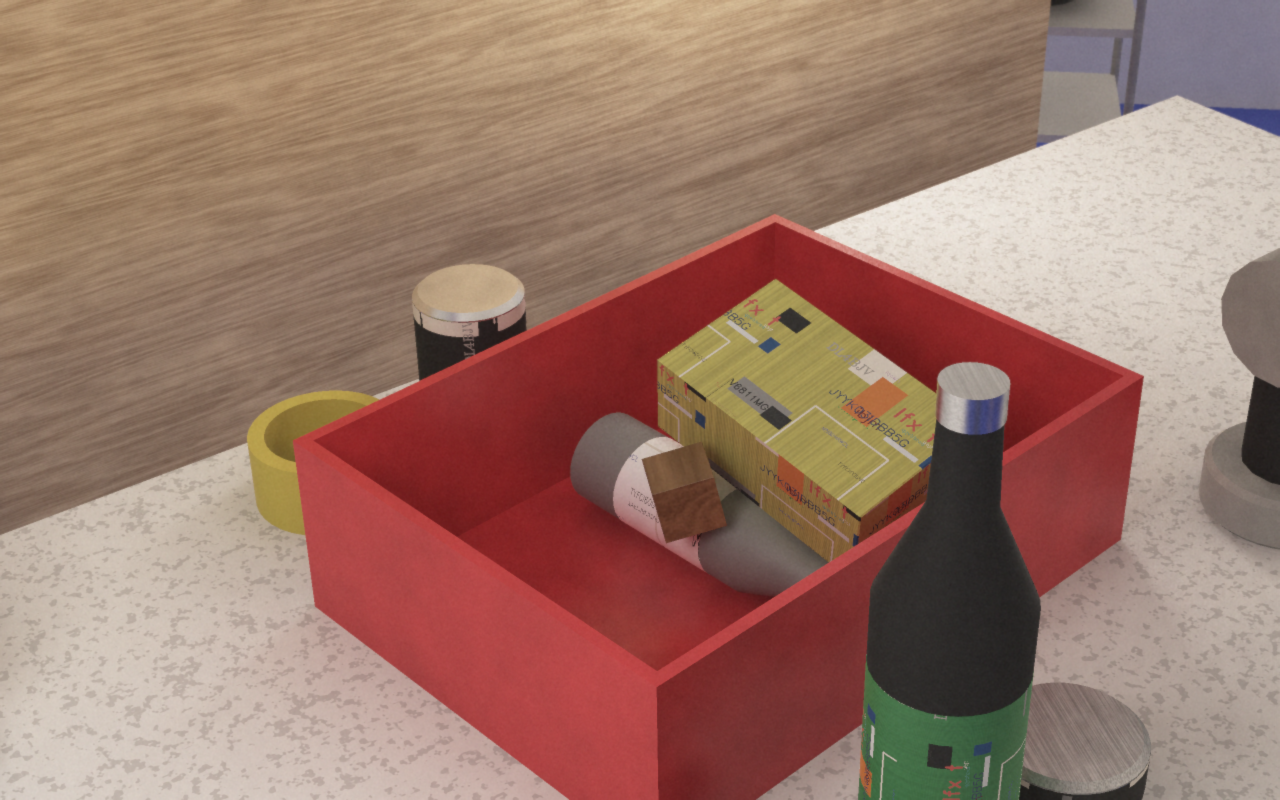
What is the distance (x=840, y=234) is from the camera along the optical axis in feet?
5.184

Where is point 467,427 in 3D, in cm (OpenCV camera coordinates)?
(-10.6, 1.7, 120.4)

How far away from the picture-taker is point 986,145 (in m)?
1.943

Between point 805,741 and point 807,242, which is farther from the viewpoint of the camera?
point 807,242

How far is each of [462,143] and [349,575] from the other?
0.523m

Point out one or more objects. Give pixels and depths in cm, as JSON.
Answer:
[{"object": "box", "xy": [802, 418], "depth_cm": 112.3}, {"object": "cube", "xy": [684, 492], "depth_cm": 112.3}]

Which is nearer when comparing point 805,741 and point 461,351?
point 805,741

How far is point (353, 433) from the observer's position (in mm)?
1139

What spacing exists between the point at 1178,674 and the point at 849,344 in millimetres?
267

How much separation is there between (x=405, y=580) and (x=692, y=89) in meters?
0.720

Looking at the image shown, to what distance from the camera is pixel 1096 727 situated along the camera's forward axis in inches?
40.51

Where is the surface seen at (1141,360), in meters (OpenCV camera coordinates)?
(0.360, -0.028, 1.408)

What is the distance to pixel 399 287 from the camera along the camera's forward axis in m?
1.580

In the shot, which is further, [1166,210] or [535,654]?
[1166,210]

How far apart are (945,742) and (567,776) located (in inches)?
9.38

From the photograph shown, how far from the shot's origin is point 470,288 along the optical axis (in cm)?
128.7

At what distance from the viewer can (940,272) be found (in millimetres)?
1524

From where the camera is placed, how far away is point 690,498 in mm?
1126
